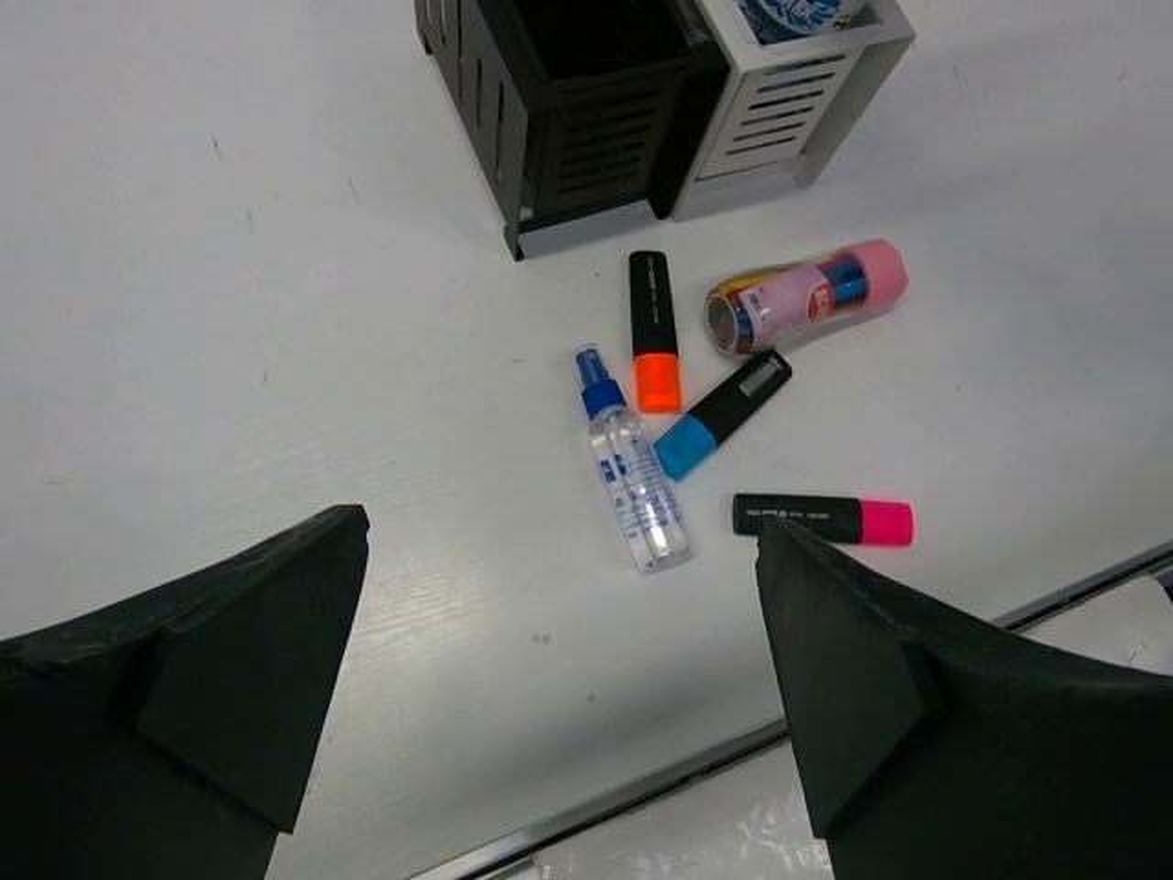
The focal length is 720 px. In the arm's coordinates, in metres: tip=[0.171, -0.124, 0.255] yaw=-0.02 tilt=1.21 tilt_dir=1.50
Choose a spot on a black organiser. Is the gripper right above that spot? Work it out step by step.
Black organiser: at (583, 99)
Where the gripper would land: (503, 624)
Offset right in the picture ~ 0.019 m
Offset up in the picture ~ 0.225 m
Picture right, in the arm's axes = (cos(yaw), sin(yaw)) = (cos(-0.02), sin(-0.02)) = (1.000, -0.020)
Picture up, in the arm's axes = (-sin(yaw), cos(yaw)) = (0.020, 1.000)
Move = offset right * picture right + offset up * picture up = 0.019 * (1.000, -0.020) + 0.225 * (0.020, 1.000) = (0.024, 0.225) m
Goal = tip + move = (0.171, -0.124) + (0.024, 0.225) = (0.195, 0.101) m
Distance to move = sqrt(0.024**2 + 0.225**2) = 0.226 m
Lined up (within 0.02 m)? 0.226 >= 0.02, so no
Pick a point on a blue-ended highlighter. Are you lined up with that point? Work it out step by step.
Blue-ended highlighter: at (710, 422)
Where the gripper would land: (503, 624)
Offset right in the picture ~ 0.112 m
Offset up in the picture ~ 0.114 m
Picture right, in the arm's axes = (cos(yaw), sin(yaw)) = (cos(-0.02), sin(-0.02)) = (1.000, -0.020)
Picture up, in the arm's axes = (-sin(yaw), cos(yaw)) = (0.020, 1.000)
Move = offset right * picture right + offset up * picture up = 0.112 * (1.000, -0.020) + 0.114 * (0.020, 1.000) = (0.114, 0.112) m
Goal = tip + move = (0.171, -0.124) + (0.114, 0.112) = (0.285, -0.012) m
Distance to move = sqrt(0.114**2 + 0.112**2) = 0.160 m
Lined up (within 0.02 m)? 0.160 >= 0.02, so no
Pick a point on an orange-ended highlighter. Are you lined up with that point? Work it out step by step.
Orange-ended highlighter: at (653, 321)
Where the gripper would land: (503, 624)
Offset right in the picture ~ 0.080 m
Offset up in the picture ~ 0.176 m
Picture right, in the arm's axes = (cos(yaw), sin(yaw)) = (cos(-0.02), sin(-0.02)) = (1.000, -0.020)
Picture up, in the arm's axes = (-sin(yaw), cos(yaw)) = (0.020, 1.000)
Move = offset right * picture right + offset up * picture up = 0.080 * (1.000, -0.020) + 0.176 * (0.020, 1.000) = (0.084, 0.174) m
Goal = tip + move = (0.171, -0.124) + (0.084, 0.174) = (0.255, 0.050) m
Distance to move = sqrt(0.084**2 + 0.174**2) = 0.193 m
Lined up (within 0.02 m)? 0.193 >= 0.02, so no
